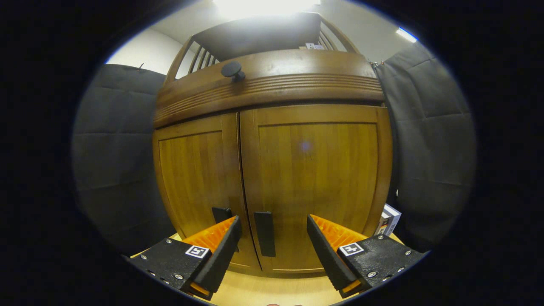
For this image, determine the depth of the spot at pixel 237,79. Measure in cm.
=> 21.3 cm
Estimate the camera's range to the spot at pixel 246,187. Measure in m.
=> 0.229 m
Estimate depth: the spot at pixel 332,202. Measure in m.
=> 0.207 m
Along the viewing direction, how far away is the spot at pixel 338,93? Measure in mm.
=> 185 mm
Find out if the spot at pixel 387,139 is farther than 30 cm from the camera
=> no
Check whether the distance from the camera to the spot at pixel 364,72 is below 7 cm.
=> no
